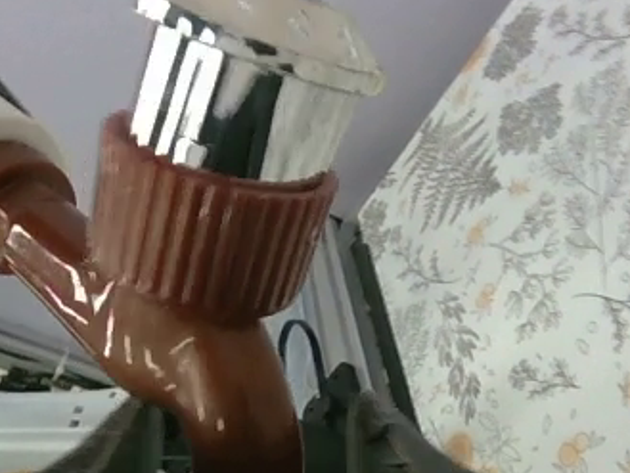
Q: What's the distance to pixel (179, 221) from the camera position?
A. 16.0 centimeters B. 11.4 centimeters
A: B. 11.4 centimeters
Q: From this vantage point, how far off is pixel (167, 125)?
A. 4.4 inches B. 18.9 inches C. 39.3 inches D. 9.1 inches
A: A. 4.4 inches
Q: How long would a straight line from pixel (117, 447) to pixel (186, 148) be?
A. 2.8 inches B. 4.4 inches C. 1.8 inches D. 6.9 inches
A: C. 1.8 inches
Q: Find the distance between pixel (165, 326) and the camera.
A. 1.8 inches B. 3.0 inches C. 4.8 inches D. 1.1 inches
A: C. 4.8 inches
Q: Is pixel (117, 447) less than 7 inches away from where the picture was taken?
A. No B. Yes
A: B. Yes
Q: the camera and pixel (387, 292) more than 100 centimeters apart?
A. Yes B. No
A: B. No
